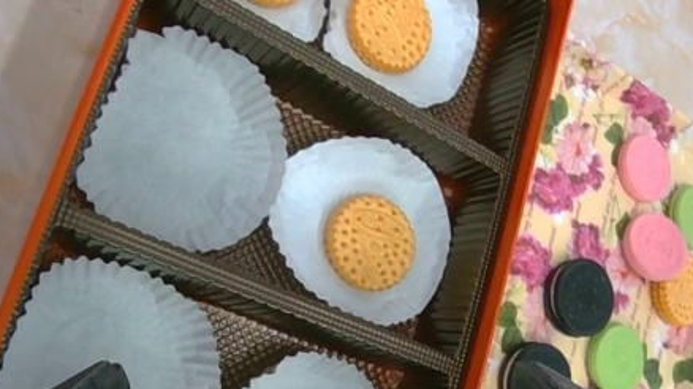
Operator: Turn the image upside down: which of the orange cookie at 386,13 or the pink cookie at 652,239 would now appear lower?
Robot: the orange cookie
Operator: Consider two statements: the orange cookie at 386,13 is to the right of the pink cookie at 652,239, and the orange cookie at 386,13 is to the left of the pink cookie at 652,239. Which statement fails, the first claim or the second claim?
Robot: the first claim
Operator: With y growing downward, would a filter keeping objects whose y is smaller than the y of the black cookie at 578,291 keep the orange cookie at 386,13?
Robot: yes
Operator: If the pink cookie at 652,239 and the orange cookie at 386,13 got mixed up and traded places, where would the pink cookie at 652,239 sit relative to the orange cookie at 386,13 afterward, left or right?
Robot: left
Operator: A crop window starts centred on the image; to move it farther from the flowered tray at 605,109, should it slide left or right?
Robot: left
